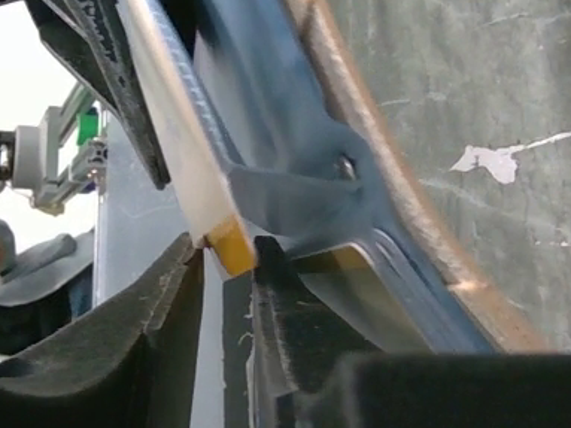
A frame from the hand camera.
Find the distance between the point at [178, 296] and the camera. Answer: 10 centimetres
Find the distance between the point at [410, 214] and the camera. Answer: 10 centimetres
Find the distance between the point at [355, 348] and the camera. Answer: 8 centimetres
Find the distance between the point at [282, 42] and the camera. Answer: 10 centimetres
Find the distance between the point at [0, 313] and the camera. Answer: 114 centimetres
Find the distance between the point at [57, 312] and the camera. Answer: 115 centimetres
